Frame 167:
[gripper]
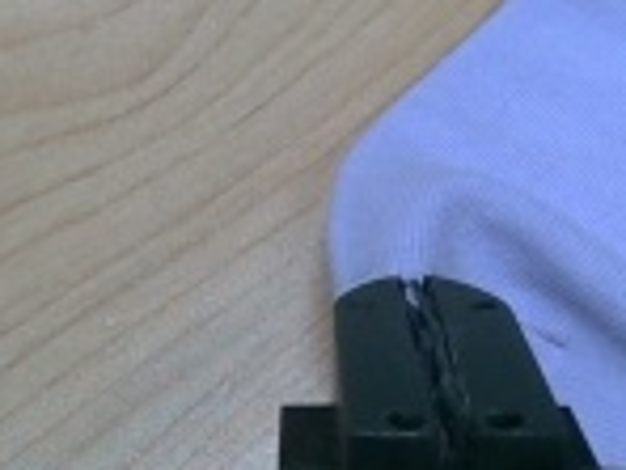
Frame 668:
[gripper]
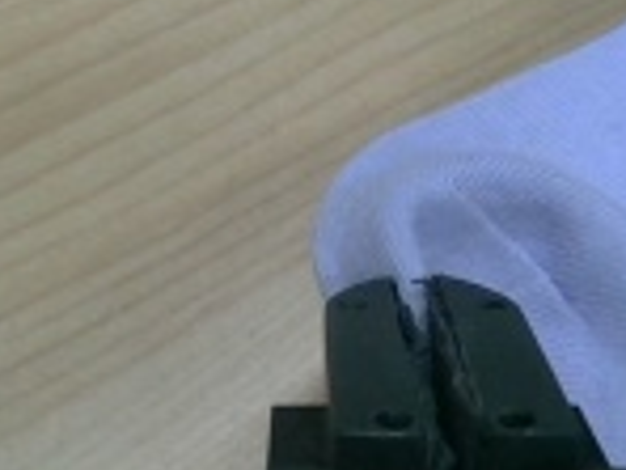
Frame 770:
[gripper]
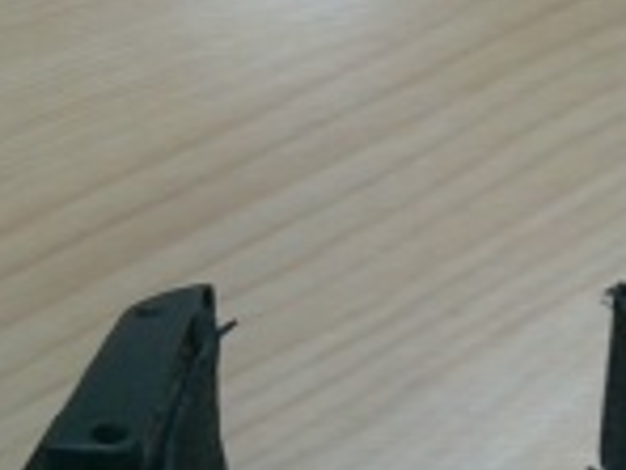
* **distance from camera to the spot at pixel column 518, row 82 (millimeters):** 219
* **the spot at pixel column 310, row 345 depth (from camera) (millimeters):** 175
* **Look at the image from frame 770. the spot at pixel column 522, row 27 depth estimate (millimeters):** 231
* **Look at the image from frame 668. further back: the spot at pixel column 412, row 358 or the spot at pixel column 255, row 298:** spot at pixel column 255, row 298
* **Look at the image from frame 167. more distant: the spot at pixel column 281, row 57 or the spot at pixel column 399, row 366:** spot at pixel column 281, row 57
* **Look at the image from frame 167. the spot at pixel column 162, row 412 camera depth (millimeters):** 119
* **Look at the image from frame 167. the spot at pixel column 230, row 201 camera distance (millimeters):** 137
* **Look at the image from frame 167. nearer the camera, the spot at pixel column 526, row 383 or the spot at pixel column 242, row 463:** spot at pixel column 526, row 383
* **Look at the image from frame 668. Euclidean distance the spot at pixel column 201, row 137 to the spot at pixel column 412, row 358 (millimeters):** 119
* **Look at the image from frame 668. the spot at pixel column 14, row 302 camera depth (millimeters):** 176
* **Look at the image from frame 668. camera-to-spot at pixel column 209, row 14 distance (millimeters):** 216
